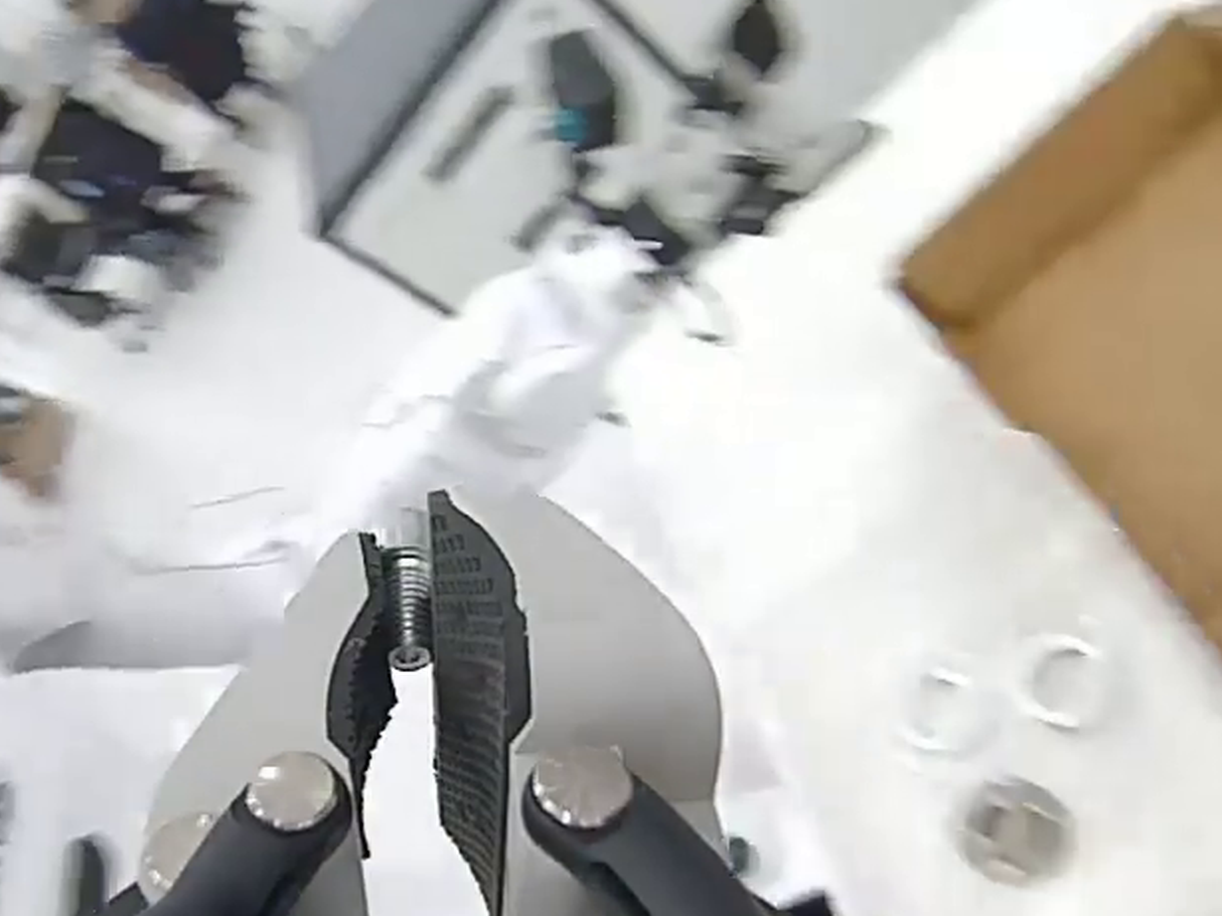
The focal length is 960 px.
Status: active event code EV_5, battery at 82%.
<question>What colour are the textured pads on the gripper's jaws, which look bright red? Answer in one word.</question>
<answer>Black</answer>
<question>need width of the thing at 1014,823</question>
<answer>approximately 0.056m</answer>
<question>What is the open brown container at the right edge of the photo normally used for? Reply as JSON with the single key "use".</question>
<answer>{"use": "storing or shipping items"}</answer>
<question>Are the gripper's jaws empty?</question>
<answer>No, they hold something.</answer>
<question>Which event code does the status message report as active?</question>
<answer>EV_5</answer>
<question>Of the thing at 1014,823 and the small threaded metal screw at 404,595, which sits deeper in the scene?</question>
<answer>the thing at 1014,823</answer>
